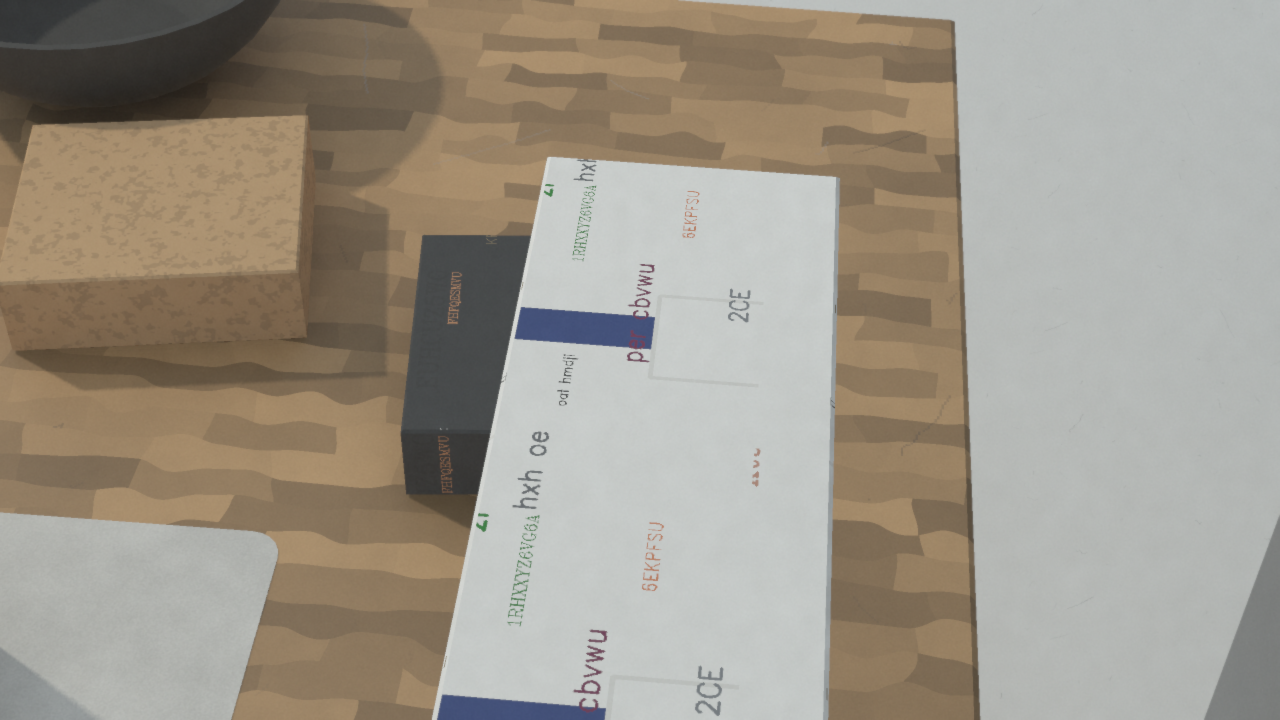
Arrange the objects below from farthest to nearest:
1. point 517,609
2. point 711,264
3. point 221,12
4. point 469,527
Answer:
point 221,12
point 469,527
point 711,264
point 517,609

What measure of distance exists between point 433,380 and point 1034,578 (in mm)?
1126

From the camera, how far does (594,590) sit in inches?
11.54

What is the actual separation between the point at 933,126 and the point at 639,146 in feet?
0.360

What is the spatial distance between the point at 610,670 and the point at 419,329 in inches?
12.21

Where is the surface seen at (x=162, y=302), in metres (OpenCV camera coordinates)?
(-0.150, -0.018, 0.601)

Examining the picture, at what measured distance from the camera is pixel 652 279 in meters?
0.346

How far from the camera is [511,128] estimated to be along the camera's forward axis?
27.63 inches

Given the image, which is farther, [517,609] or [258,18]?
[258,18]

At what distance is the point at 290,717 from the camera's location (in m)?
0.509

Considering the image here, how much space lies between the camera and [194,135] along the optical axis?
647 mm

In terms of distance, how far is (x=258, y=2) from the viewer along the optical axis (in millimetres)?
675

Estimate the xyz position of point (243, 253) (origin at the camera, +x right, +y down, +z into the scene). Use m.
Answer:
(-0.125, -0.034, 0.602)

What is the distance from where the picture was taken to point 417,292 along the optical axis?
23.37 inches

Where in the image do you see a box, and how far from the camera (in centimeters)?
(160,233), 60.9 centimeters

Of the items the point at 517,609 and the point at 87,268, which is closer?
the point at 517,609

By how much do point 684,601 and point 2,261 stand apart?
37.4 cm

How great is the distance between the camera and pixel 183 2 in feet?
2.460
